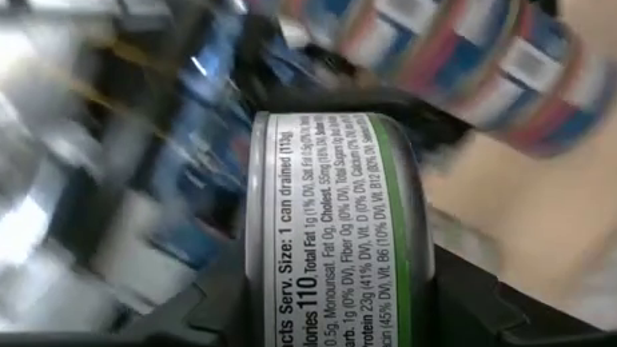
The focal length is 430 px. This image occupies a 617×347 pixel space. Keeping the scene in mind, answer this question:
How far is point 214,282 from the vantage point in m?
0.073

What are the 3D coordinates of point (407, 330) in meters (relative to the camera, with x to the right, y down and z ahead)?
(0.017, 0.027, 0.074)

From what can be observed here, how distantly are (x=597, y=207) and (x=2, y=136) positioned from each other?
3.901 meters

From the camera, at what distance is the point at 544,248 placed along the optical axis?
254mm

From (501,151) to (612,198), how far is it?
11.8 cm

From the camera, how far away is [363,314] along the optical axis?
0.073 metres

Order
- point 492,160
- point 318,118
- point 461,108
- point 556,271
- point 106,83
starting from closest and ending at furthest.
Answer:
1. point 318,118
2. point 556,271
3. point 461,108
4. point 492,160
5. point 106,83

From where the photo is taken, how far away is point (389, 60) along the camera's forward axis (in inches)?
10.39

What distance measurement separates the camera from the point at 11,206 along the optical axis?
352.3 centimetres

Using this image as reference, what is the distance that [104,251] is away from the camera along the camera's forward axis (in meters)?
4.158

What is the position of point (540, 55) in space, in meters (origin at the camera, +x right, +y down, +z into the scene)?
(0.136, -0.069, 0.259)

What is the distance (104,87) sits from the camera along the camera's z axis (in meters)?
3.580

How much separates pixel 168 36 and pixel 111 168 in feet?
4.324

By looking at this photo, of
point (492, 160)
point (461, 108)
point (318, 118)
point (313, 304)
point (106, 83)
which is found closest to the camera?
point (313, 304)

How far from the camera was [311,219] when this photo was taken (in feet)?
0.253

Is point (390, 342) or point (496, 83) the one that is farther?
point (496, 83)

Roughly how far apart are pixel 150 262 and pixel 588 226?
14.751ft

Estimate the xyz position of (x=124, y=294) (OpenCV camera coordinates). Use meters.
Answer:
(-1.905, 1.253, 4.369)

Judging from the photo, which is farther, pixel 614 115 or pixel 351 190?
pixel 614 115

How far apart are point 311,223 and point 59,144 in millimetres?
4219

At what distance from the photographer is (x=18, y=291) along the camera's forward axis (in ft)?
12.421

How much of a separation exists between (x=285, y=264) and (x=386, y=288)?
1.8 cm

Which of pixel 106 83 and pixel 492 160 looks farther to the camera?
pixel 106 83
